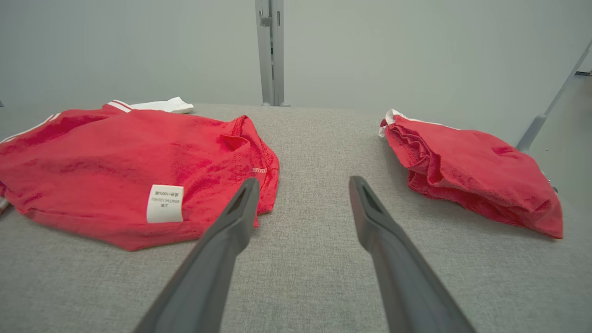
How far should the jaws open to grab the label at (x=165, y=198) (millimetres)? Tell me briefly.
Around 26 mm across.
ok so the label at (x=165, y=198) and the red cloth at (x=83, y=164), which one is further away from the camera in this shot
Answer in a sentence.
The red cloth is the more distant one.
